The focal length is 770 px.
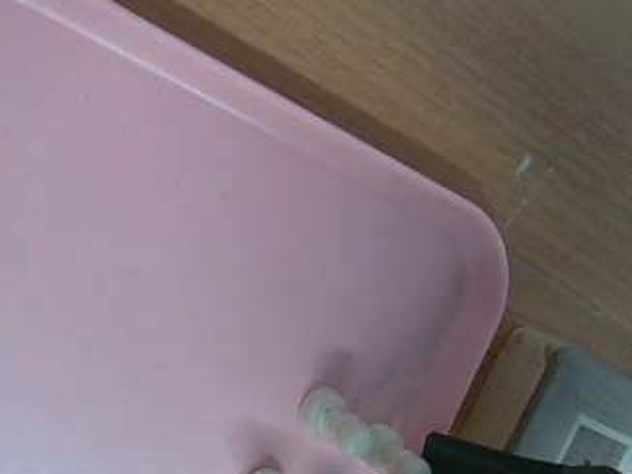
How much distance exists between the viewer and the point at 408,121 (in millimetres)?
257

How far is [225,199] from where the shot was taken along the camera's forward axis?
0.227 meters

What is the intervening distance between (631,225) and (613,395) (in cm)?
6.8

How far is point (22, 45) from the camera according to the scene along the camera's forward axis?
0.614 feet

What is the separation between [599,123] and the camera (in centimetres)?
30.1

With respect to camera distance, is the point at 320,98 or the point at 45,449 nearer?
the point at 45,449

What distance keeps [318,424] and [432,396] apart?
0.153 ft

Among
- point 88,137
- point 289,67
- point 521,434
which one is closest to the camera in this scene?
point 88,137

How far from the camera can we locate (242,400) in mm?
245

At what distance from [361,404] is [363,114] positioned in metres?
0.099

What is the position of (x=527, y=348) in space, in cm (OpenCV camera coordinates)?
(7.5, 4.0, 29.2)

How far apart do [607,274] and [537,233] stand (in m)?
0.043

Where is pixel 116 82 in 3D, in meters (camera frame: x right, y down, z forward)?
(-0.054, -0.042, 0.202)

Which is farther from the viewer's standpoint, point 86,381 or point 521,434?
point 521,434

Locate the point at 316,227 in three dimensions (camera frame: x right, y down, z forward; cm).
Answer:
(0.0, -0.3, 24.5)

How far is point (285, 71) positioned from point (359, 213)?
0.052 meters

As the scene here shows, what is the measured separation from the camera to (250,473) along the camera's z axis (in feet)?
0.828

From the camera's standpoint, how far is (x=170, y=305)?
0.225 meters

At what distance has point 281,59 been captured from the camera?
0.229m

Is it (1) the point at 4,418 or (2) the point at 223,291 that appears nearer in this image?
(1) the point at 4,418

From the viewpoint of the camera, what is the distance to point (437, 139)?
265 mm

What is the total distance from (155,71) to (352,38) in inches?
2.61

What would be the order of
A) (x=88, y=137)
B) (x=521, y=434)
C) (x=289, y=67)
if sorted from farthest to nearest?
(x=521, y=434) > (x=289, y=67) > (x=88, y=137)
